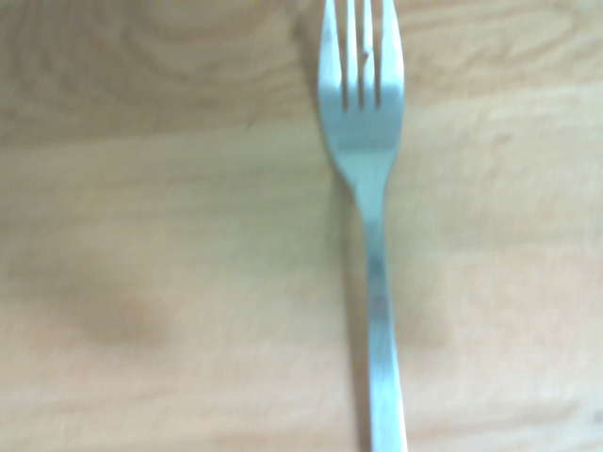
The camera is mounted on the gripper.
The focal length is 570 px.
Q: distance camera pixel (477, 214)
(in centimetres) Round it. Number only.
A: 19
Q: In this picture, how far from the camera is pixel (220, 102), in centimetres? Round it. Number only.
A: 20
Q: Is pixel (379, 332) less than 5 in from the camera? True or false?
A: false
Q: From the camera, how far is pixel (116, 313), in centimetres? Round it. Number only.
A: 20
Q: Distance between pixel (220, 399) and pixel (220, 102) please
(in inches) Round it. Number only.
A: 4
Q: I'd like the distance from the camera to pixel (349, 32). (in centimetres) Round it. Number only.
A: 20
